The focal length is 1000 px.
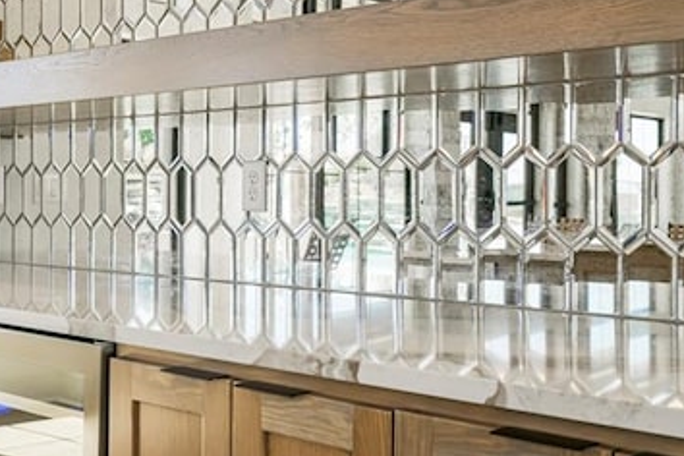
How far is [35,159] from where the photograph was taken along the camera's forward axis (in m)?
2.85

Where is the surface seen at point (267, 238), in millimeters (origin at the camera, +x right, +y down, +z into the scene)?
(-173, 24, 2315)

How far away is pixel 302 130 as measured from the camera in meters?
2.25

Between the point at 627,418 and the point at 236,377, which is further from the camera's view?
the point at 236,377

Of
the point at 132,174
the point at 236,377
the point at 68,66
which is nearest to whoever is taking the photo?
the point at 236,377

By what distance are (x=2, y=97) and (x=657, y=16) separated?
5.19 ft

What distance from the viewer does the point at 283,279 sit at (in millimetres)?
2273

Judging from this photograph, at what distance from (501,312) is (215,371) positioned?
0.58 m

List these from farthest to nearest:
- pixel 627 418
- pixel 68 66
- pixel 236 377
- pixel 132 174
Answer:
pixel 132 174
pixel 68 66
pixel 236 377
pixel 627 418

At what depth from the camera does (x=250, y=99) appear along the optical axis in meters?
2.16

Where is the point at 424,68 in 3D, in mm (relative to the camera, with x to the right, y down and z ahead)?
(133, -260, 1625)

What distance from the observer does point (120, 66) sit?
6.75 feet

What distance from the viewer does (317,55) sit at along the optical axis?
1.72 metres

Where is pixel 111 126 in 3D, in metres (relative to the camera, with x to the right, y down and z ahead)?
(-0.61, -0.27, 2.64)

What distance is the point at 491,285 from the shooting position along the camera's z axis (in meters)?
1.93

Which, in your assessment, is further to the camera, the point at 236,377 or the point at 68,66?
the point at 68,66

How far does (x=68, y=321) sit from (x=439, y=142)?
0.80 metres

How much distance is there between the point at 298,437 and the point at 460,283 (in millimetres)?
674

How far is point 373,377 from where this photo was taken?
1308 millimetres

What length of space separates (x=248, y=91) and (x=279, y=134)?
10.3 inches

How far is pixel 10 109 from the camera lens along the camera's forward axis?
2.39m

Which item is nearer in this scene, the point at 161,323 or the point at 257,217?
the point at 161,323

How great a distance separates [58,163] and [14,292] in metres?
0.75
